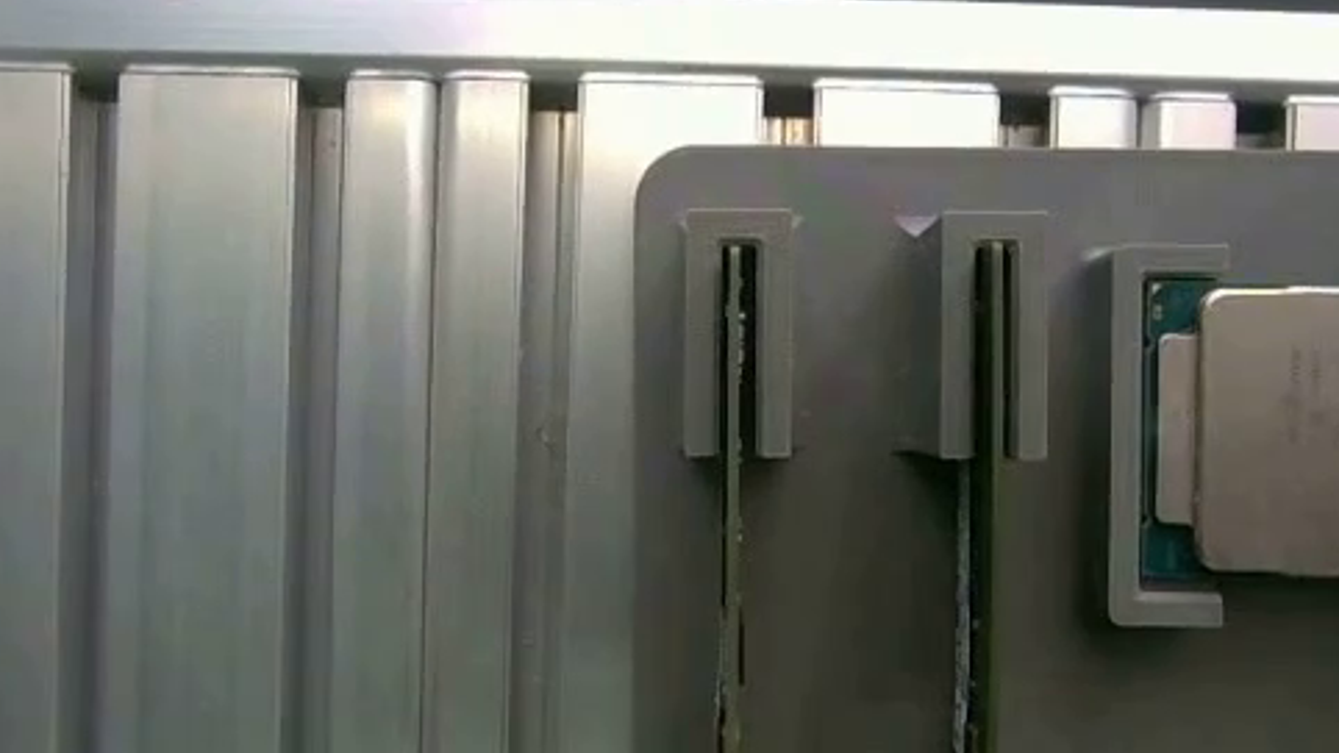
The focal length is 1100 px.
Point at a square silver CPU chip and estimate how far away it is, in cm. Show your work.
Location: (1329, 398)
Edges: (1320, 577), (1328, 291)
Span in pixels = sqrt((1328 - 1320)^2 + (577 - 291)^2) = 286 px
Real span: about 4.3 cm
Distance = focal length * real span / span in pixels = 1100 * 4.3 / 286 = 16.5 cm
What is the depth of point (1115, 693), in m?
0.17
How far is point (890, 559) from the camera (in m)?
0.18
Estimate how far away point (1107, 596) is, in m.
0.17
